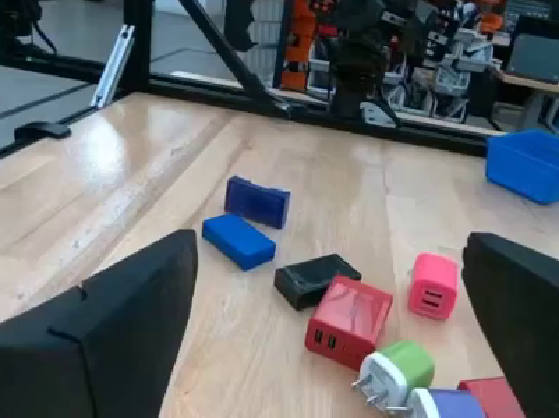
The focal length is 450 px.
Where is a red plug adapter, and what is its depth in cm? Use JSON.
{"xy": [347, 319], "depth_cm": 29.3}
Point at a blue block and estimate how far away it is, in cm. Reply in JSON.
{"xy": [248, 248], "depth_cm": 37.1}
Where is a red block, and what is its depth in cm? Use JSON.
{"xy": [491, 390], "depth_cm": 25.8}
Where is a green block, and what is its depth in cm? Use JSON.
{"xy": [407, 354], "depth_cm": 26.9}
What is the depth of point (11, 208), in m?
0.401
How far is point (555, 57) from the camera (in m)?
1.833
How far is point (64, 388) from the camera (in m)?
0.054
